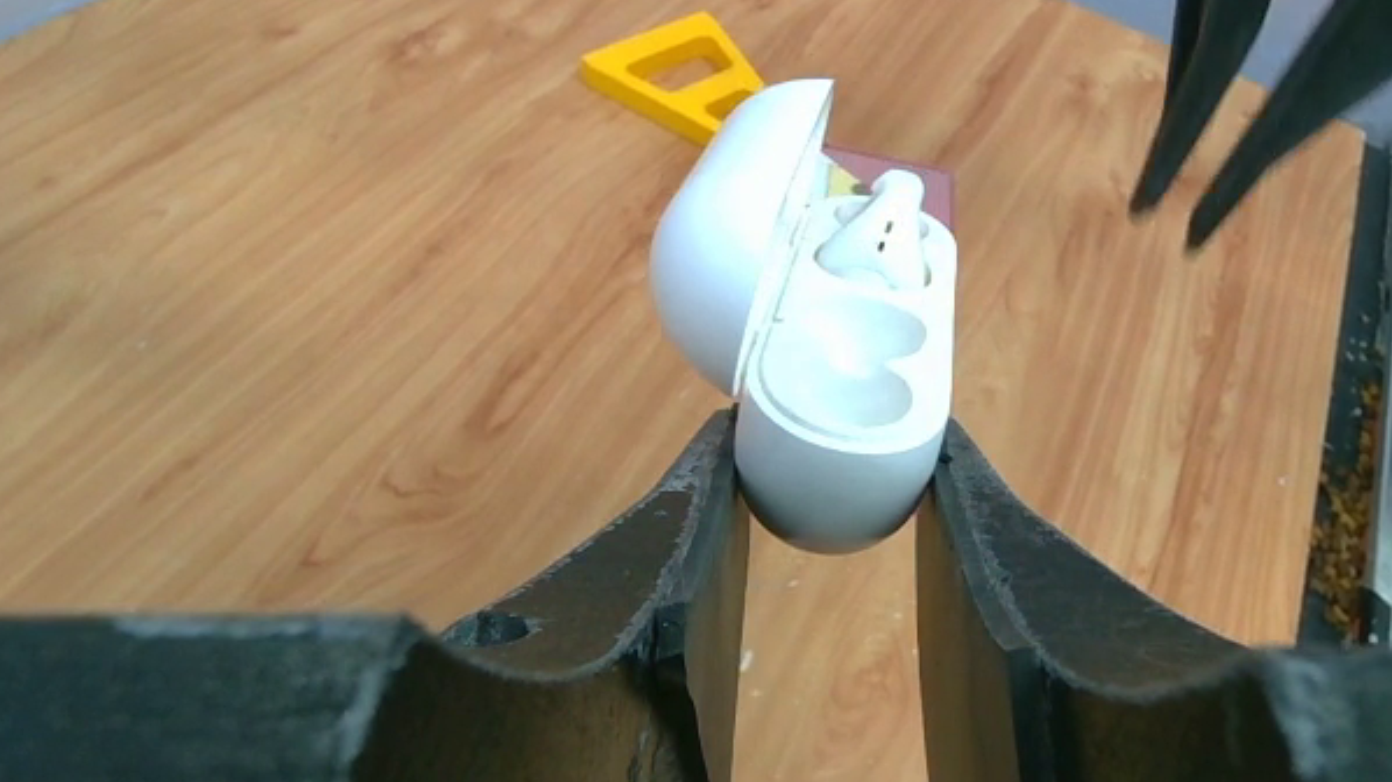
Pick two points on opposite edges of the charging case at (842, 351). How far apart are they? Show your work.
True span ≈ 5.4 cm
Edge pixels: (728, 117), (916, 504)
Apparent span = √((916 - 728)² + (504 - 117)²) = 430 px
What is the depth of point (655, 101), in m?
0.576
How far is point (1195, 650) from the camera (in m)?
0.071
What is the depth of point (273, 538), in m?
0.384
